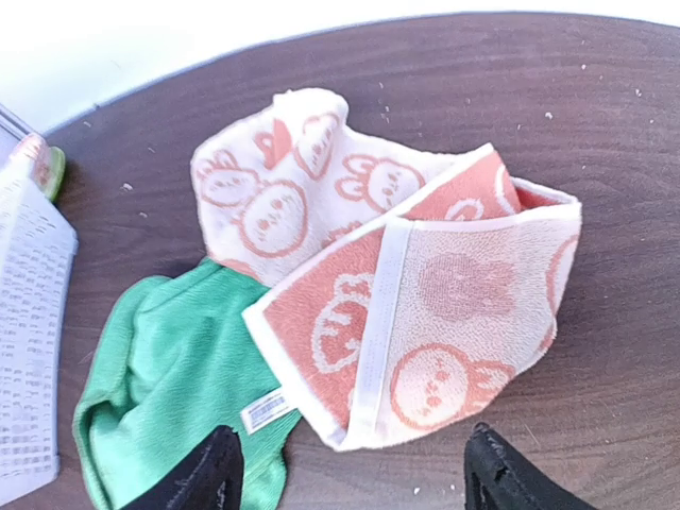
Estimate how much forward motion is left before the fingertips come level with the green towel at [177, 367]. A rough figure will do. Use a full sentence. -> The axial distance from the jaws to the green towel at [177, 367] is 9 cm.
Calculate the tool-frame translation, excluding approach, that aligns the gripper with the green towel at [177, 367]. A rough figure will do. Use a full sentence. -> The sideways and vertical offset from the gripper's axis to the green towel at [177, 367] is 10 cm to the left and 5 cm down.
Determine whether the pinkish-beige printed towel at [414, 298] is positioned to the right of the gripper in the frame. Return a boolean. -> true
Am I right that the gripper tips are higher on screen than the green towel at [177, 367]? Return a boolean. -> False.
